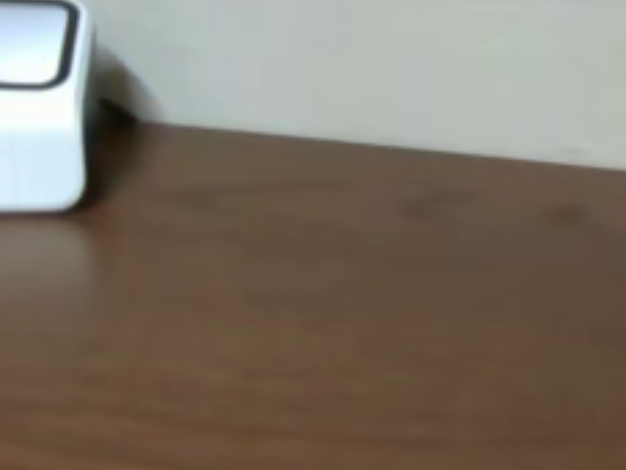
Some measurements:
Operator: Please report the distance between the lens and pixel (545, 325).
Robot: 415 millimetres
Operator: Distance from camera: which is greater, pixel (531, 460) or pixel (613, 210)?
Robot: pixel (613, 210)
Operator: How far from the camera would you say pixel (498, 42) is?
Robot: 553 millimetres
